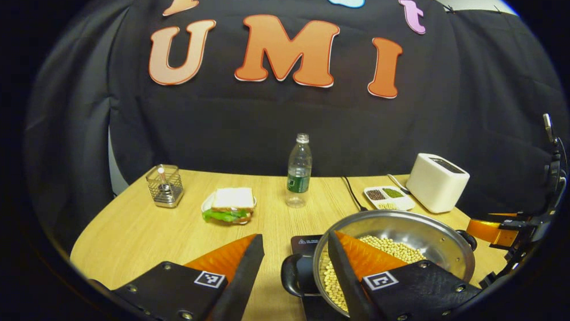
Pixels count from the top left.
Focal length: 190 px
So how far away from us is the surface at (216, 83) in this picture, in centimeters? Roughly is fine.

Approximately 60 cm.

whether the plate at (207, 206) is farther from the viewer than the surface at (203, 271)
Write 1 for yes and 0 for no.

1

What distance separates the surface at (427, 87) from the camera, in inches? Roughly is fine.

I'd say 21 in.

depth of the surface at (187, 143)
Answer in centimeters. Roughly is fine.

The surface at (187, 143) sits about 70 cm away.

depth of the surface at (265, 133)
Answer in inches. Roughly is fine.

Somewhere near 27 in.

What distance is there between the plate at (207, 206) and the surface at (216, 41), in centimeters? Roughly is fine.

The distance is about 64 cm.

